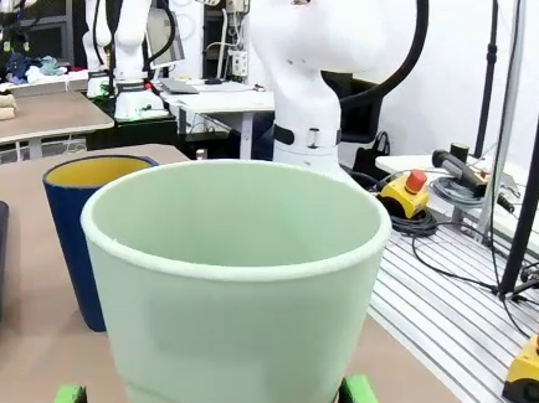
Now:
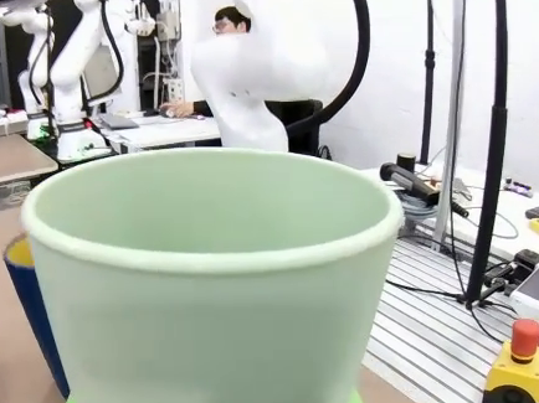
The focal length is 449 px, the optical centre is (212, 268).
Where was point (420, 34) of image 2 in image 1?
[484, 26]
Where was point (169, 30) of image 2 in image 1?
[237, 3]
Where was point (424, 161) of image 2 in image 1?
[478, 154]
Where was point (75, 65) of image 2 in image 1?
[138, 28]
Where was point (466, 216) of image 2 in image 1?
[511, 211]
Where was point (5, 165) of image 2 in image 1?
[62, 118]
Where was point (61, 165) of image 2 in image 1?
[117, 123]
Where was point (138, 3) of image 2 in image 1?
out of view
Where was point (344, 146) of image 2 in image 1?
[402, 135]
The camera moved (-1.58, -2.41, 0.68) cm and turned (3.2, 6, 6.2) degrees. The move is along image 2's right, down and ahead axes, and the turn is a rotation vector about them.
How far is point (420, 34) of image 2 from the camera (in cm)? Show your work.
Match in image 1: (484, 26)
Lens distortion: too large to triangulate
Depth by eye ≈ 222.2 cm
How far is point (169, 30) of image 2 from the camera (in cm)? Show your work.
Match in image 1: (237, 3)
Lens distortion: too large to triangulate
Depth by eye ≈ 375.8 cm
